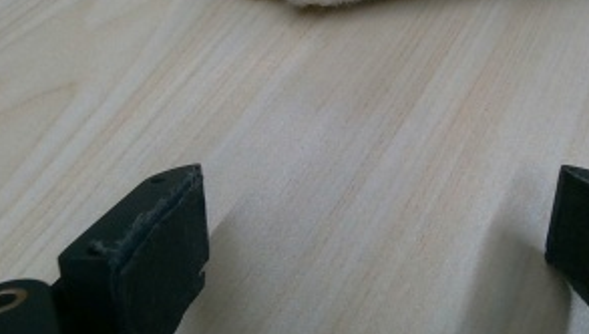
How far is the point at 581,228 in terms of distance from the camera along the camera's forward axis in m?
0.076

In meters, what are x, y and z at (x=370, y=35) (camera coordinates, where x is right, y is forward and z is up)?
(0.024, 0.134, 0.041)

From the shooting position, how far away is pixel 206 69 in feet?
0.435

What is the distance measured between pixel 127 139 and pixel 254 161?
0.117 feet

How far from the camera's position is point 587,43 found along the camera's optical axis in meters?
0.125

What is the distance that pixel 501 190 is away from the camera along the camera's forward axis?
0.107 m

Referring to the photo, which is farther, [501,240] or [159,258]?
[501,240]

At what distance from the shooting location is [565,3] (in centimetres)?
13.4

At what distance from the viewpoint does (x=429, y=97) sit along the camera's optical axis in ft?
0.398

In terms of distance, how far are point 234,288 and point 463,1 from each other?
0.371 feet

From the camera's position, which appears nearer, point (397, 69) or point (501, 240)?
point (501, 240)

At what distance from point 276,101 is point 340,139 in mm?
22

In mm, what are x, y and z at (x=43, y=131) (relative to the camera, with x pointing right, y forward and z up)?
(-68, 127, 10)

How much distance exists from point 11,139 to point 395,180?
104mm

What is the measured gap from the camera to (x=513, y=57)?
0.125m

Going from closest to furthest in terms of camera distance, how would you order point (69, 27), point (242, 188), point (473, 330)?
1. point (473, 330)
2. point (242, 188)
3. point (69, 27)

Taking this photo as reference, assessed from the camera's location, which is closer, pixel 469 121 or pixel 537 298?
pixel 537 298

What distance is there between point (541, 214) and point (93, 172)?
115mm

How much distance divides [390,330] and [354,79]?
69mm

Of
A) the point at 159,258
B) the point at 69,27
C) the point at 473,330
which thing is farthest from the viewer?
the point at 69,27

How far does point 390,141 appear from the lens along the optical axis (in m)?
0.116

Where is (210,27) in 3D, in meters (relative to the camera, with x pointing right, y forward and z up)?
(-0.026, 0.140, 0.044)

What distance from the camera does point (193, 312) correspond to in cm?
10.1
